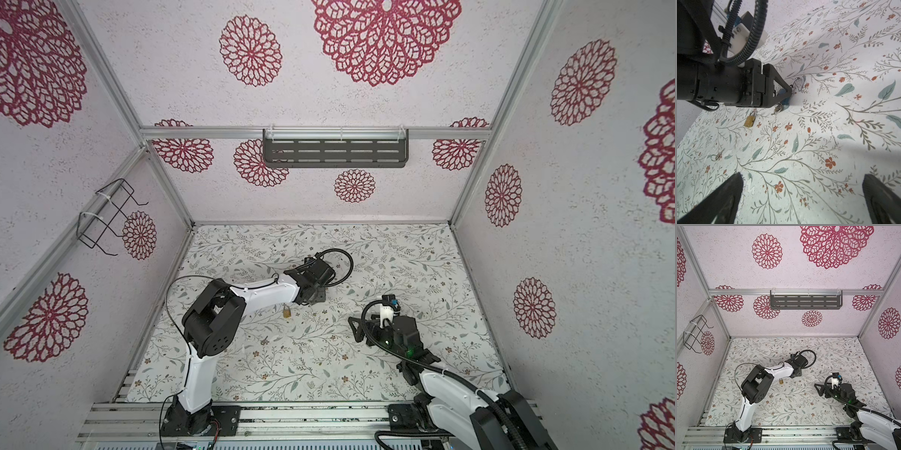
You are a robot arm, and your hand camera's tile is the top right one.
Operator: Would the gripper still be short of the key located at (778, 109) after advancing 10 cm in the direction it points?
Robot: Yes.
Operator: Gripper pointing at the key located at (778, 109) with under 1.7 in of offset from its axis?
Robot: No.
